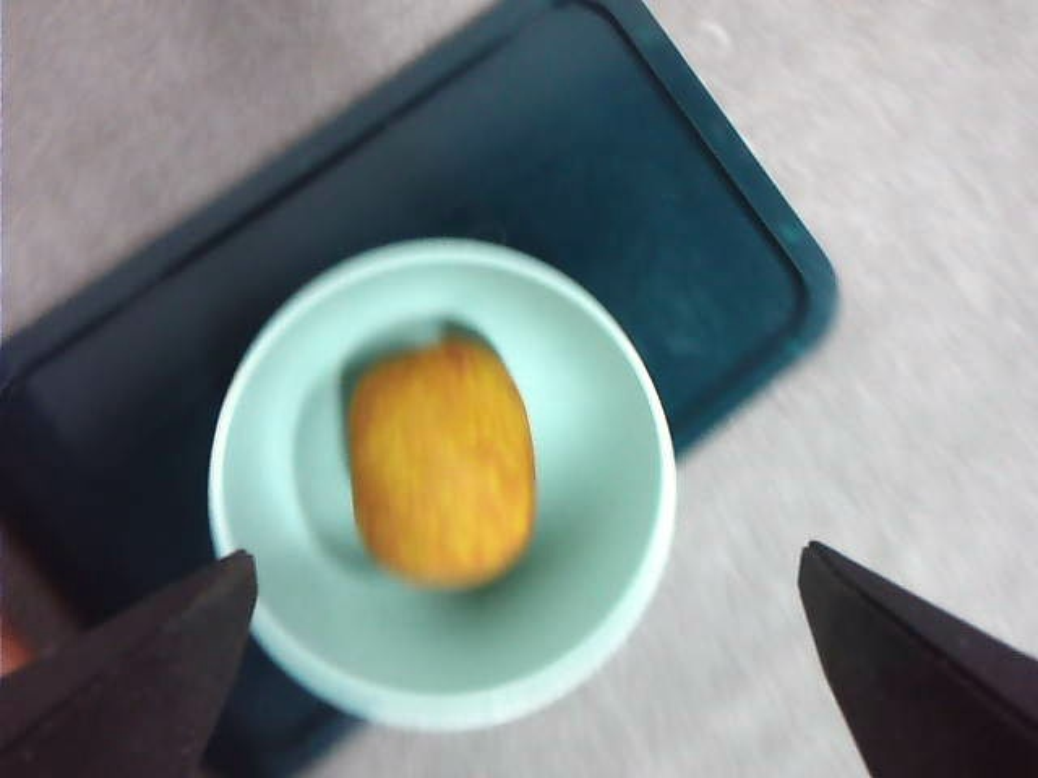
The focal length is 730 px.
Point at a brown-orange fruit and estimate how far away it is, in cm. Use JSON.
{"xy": [441, 459], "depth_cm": 20.8}
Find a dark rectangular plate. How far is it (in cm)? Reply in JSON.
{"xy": [649, 213], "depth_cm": 26.6}
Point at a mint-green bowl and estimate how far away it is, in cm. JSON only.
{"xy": [636, 537], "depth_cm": 21.3}
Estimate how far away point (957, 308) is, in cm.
28.2
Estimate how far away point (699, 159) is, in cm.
26.9
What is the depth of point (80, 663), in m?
0.086
